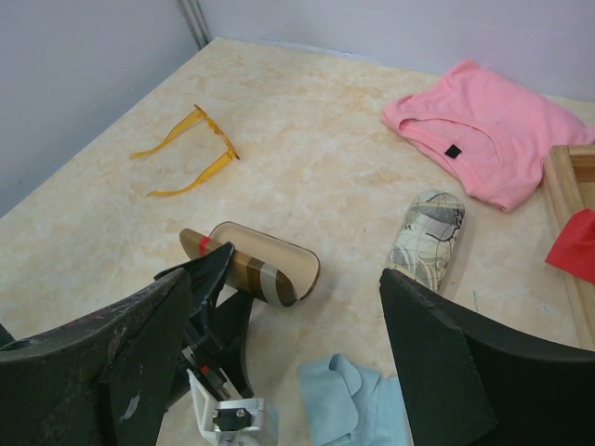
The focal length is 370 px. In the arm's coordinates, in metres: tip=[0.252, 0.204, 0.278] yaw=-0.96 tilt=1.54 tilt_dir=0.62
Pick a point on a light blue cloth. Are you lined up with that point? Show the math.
Light blue cloth: pixel (354, 406)
Going straight down, the gripper lands at: (341, 409)
Offset right in the picture ~ 0.012 m
Offset up in the picture ~ 0.001 m
Picture right, in the arm's axes = (cos(yaw), sin(yaw)) = (cos(-0.96), sin(-0.96)) = (0.574, -0.819)
Picture up, in the arm's axes = (-sin(yaw), cos(yaw)) = (0.819, 0.574)
Move = offset right * picture right + offset up * picture up = 0.012 * (0.574, -0.819) + 0.001 * (0.819, 0.574) = (0.008, -0.009) m
Goal = tip + move = (0.252, 0.204) + (0.008, -0.009) = (0.260, 0.195) m
Distance to move = sqrt(0.008**2 + (-0.009)**2) = 0.012 m
Lined up (within 0.02 m)? 0.012 < 0.02, so yes
